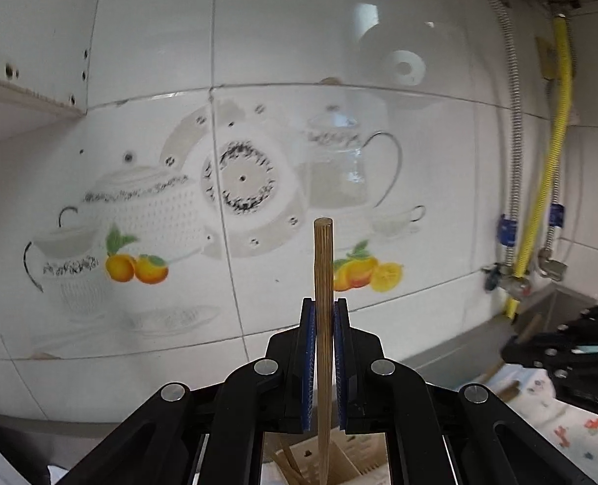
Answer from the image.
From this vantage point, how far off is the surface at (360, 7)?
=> About 25.3 cm.
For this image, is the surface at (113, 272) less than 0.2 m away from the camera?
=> Nope.
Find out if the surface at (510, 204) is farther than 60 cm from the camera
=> Nope.
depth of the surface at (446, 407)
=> I'd estimate 6.5 cm.
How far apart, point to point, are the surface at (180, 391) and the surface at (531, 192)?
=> I get 55.4 cm.
